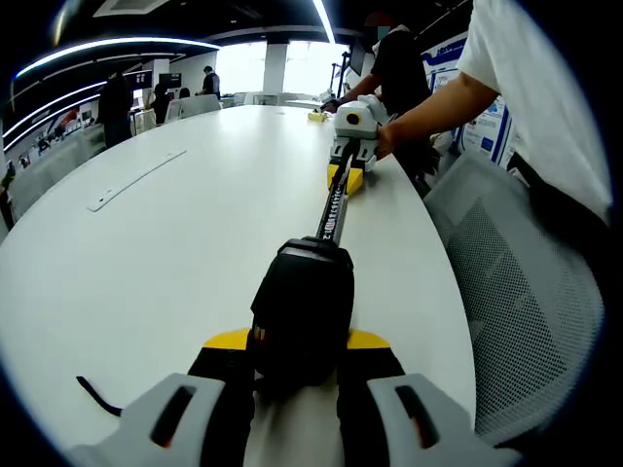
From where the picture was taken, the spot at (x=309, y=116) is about 39.1 inches away.
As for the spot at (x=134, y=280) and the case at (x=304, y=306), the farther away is the spot at (x=134, y=280).
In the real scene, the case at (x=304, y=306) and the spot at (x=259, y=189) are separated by 10.3 inches, point to point.
